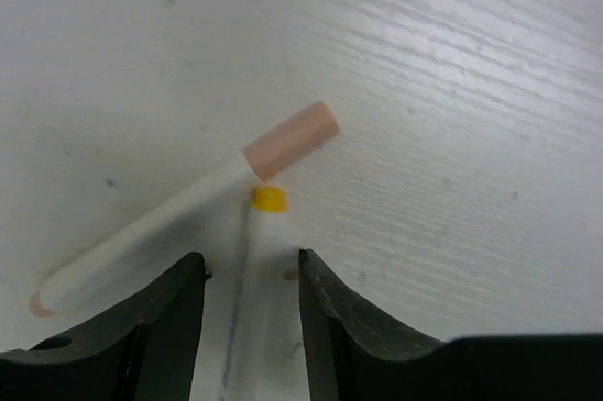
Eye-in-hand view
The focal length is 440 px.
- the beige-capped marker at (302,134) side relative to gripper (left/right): Right
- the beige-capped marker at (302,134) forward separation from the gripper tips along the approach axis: 3 centimeters
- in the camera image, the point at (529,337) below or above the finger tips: Below
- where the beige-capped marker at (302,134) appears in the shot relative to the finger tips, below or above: Above
